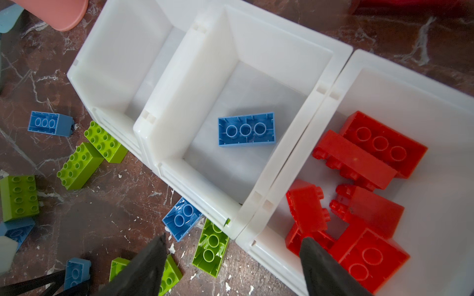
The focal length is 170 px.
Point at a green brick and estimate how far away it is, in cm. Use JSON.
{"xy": [112, 150], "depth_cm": 23.4}
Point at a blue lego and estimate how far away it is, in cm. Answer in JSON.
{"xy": [183, 216], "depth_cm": 19.9}
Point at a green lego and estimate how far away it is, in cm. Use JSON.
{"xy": [86, 159], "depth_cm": 24.1}
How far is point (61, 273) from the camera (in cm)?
24.1
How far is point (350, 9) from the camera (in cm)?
19.2
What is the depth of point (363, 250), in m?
0.127
